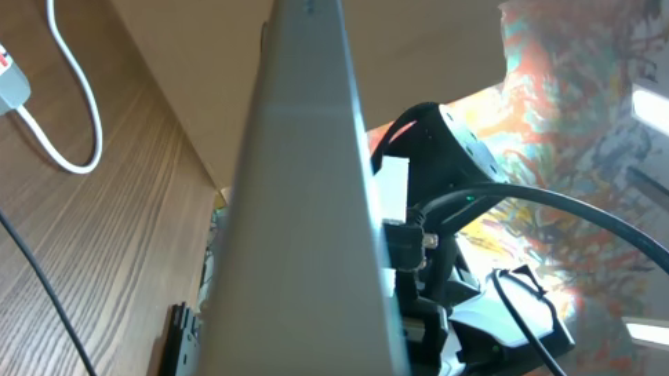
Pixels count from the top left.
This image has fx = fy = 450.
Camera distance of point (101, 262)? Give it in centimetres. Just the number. 49.4
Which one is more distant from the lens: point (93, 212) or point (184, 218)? point (184, 218)
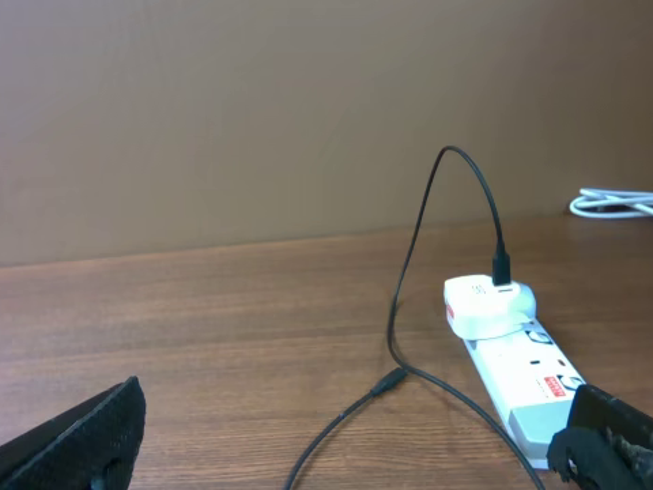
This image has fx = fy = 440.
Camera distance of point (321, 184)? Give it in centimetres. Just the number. 61.3
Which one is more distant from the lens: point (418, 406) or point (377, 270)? point (377, 270)
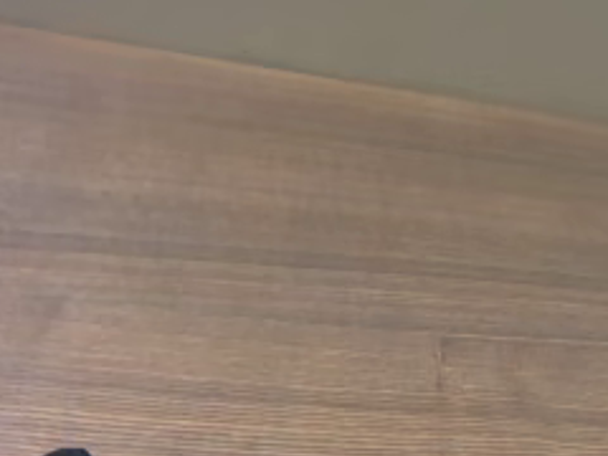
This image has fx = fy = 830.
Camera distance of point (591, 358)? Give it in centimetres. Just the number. 38.0
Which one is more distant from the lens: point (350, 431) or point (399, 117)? point (399, 117)
